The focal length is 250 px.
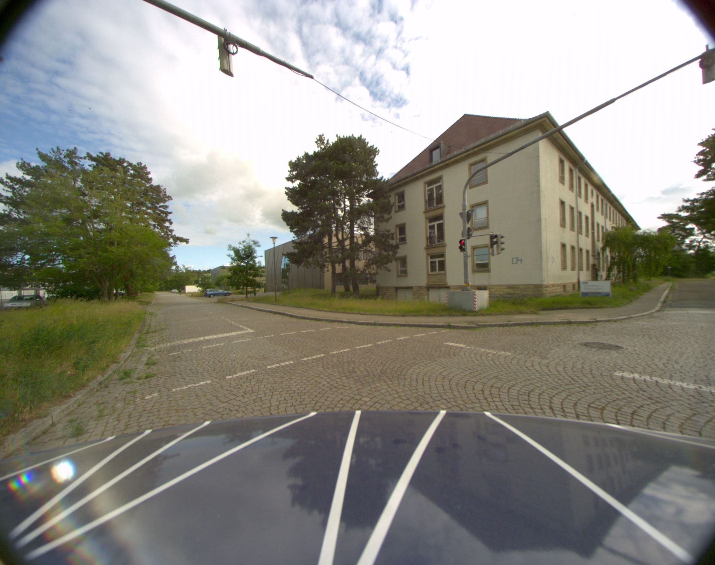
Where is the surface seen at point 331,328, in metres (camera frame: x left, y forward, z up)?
(1.07, 9.98, -1.70)

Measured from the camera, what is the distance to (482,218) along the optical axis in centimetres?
2018

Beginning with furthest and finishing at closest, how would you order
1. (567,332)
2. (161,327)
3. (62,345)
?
(161,327) → (567,332) → (62,345)

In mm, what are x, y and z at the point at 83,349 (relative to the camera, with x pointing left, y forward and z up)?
(5577, 5079, -1303)

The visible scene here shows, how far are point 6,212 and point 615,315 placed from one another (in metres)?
51.9

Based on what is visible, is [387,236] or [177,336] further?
[387,236]

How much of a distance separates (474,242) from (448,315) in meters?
12.1

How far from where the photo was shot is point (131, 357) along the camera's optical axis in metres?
6.48

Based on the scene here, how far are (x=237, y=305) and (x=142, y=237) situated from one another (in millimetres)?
12676

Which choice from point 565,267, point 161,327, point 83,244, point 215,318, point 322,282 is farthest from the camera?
point 322,282

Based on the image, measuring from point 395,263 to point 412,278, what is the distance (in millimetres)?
2880

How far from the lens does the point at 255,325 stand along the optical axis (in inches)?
425

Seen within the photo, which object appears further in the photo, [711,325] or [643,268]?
[643,268]

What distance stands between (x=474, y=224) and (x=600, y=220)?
852 inches

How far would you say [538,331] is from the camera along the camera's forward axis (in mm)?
8225

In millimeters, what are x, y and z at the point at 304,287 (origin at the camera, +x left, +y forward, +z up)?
(8485, 39227, -322)

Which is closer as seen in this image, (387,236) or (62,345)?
(62,345)

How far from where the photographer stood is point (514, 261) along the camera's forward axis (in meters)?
18.3

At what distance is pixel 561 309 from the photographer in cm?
1355

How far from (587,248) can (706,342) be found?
81.9 feet

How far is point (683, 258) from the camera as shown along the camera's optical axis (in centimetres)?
5853

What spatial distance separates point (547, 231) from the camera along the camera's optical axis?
17.4 meters

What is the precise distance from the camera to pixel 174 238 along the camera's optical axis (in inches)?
1496
